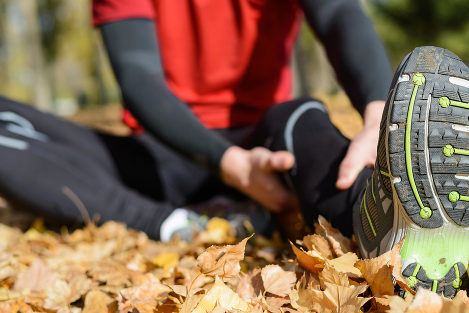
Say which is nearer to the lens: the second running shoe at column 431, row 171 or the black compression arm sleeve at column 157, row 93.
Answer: In this photo, of the second running shoe at column 431, row 171 and the black compression arm sleeve at column 157, row 93, the one closer to the camera is the second running shoe.
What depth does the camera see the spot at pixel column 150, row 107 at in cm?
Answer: From the viewpoint of this photo, the spot at pixel column 150, row 107 is 98 cm away.
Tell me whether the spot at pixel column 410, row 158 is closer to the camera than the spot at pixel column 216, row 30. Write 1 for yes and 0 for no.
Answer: 1
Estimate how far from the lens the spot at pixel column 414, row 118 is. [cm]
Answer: The distance from the camera to the spot at pixel column 414, row 118 is 54 cm.
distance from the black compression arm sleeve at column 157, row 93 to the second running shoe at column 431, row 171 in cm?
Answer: Between the black compression arm sleeve at column 157, row 93 and the second running shoe at column 431, row 171, the distance is 60 cm.
